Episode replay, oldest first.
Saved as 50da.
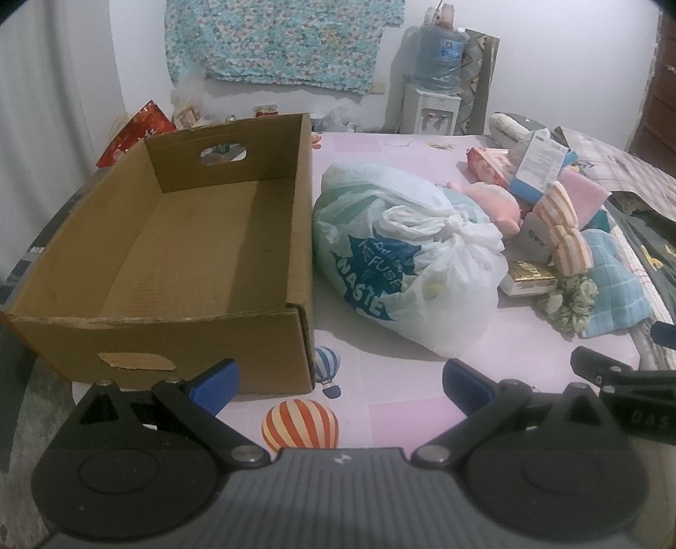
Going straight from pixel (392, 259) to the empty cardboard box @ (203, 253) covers 23.8 centimeters.
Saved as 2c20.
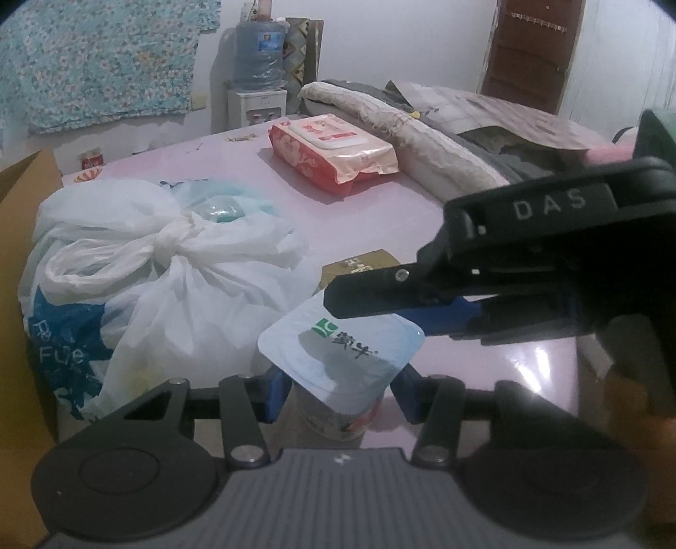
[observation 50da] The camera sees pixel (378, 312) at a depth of 30.3 centimeters.
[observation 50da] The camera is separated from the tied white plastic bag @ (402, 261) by 28.5 centimeters.
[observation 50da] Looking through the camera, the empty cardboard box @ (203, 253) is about 37.2 centimeters away.
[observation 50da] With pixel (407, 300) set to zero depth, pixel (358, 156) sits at 29.3 centimeters.
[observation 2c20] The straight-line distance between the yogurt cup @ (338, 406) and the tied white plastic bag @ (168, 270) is 10.9 centimeters.
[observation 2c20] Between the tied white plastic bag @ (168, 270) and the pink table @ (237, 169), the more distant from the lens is the pink table.
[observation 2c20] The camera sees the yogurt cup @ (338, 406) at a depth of 11.3 centimeters.
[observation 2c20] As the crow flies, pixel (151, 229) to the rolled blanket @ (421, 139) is 35.3 centimeters.
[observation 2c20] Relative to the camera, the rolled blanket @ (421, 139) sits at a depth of 37.8 centimeters.
